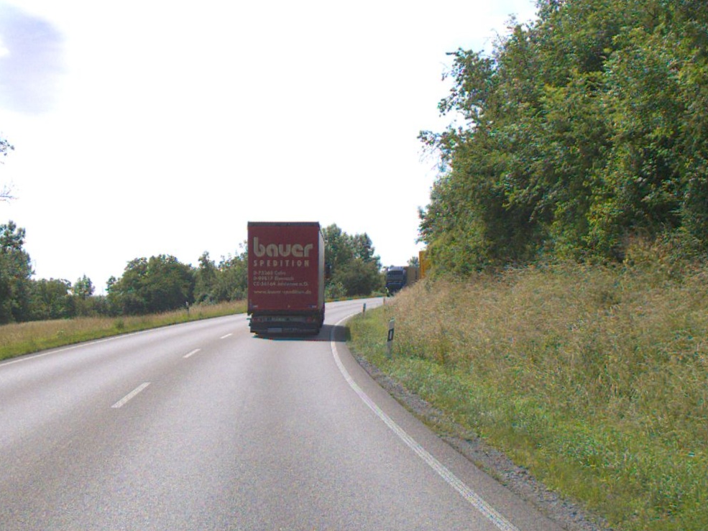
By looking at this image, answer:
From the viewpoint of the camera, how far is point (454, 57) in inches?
2446

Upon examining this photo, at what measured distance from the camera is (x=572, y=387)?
16.2 m

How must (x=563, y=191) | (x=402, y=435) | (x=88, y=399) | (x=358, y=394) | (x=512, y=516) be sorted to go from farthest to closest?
(x=563, y=191) → (x=358, y=394) → (x=88, y=399) → (x=402, y=435) → (x=512, y=516)

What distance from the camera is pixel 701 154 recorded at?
17.9 metres

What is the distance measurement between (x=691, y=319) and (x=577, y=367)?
2245mm

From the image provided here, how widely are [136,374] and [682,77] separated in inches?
419

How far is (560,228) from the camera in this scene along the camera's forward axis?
29790 mm

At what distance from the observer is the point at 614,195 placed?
76.9 feet

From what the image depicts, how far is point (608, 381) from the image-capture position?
15.9 meters

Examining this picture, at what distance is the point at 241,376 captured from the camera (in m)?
21.4

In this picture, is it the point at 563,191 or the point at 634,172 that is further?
the point at 563,191

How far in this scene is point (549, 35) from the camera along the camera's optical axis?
106 ft

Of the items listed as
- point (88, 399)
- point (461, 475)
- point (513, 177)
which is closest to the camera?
point (461, 475)

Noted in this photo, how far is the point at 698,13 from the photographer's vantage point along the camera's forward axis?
20.8 metres

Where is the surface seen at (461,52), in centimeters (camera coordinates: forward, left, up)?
(6208, -561, 1064)

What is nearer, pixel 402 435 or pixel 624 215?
pixel 402 435

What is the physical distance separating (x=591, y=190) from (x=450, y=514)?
61.2ft

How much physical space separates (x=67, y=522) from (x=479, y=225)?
1457 inches

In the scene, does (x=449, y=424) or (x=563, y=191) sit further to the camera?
(x=563, y=191)

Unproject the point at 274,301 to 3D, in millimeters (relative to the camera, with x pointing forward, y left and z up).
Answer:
(40525, 2769, -1208)

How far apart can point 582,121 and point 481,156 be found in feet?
33.5

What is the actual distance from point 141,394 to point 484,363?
8.48m

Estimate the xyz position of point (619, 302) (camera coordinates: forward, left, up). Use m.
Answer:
(20.49, -4.53, -0.62)
